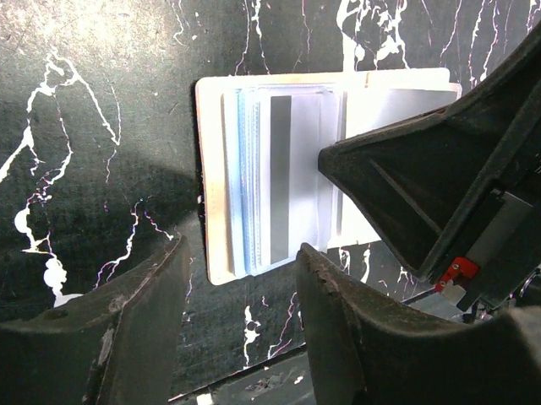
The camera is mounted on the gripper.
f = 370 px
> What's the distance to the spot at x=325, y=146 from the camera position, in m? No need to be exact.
around 0.20 m
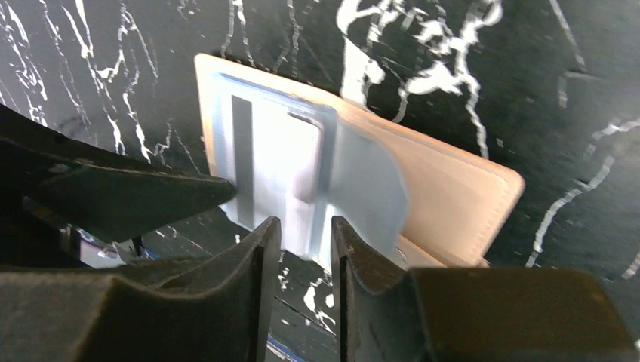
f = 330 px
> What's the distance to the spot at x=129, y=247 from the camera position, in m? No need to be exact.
around 0.36 m
